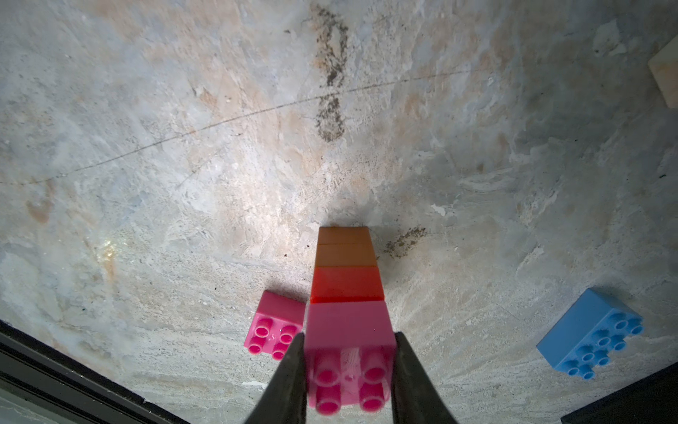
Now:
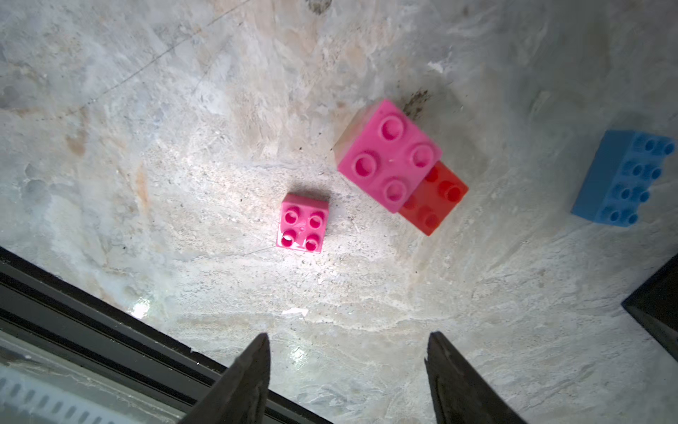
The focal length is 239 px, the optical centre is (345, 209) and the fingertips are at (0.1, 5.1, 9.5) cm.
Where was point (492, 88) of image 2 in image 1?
[490, 237]
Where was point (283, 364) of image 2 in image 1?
[236, 422]
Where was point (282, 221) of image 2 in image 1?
[253, 329]
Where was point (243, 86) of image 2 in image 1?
[234, 191]
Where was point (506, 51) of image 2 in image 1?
[511, 208]
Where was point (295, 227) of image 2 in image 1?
[266, 336]
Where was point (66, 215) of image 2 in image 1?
[22, 272]
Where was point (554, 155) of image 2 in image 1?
[534, 300]
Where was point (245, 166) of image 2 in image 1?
[224, 260]
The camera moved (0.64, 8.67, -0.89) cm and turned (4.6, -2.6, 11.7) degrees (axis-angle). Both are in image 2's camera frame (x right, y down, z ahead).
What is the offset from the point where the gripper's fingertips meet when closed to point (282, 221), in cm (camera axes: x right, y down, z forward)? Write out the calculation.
In image 1: (253, 329)
Lens distortion: small
With the camera's turn undone = (253, 329) rotated by (-4.6, 2.6, -11.7) degrees = (290, 368)
Shift in y = 368 − 221 = 147 px
Pixels from centre = 368 − 209 = 159 px
Depth = (focal length × move down − pixels from centre × move ahead) / shift = (239 × 8.67 − 159 × (-0.89)) / 147 = (2072.13 − (-141.51)) / 147 = 2213.64 / 147 = 15.1 cm
Right of the camera = (x − centre x) × depth / focal length = (282 − 345) × 15.1 / 239 = -4.0 cm
Down from the camera = (y − centre y) × depth / focal length = (221 − 209) × 15.1 / 239 = 0.8 cm
Offset = (right, down, depth) − fingertips = (-4.0, 0.8, 15.1) − (0.1, 5.1, 9.5) = (-4.1, -4.3, 5.6) cm
Between the fingers? no
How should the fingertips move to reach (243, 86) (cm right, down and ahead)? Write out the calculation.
In image 1: (234, 191)
Lens distortion: small
With the camera's turn undone = (234, 191) rotated by (-4.6, 2.6, -11.7) degrees = (247, 232)
Shift in y = 232 − 86 = 146 px
Pixels from centre = 232 − 209 = 23 px
Depth = (focal length × move down − pixels from centre × move ahead) / shift = (239 × 8.67 − 23 × (-0.89)) / 146 = (2072.13 − (-20.47)) / 146 = 2092.6 / 146 = 14.3 cm
Right of the camera ≈ -6.1 cm
Down from the camera ≈ -6.9 cm
Offset = (right, down, depth) − fingertips = (-6.1, -6.9, 14.3) − (0.1, 5.1, 9.5) = (-6.2, -12.0, 4.8) cm
Between the fingers? no
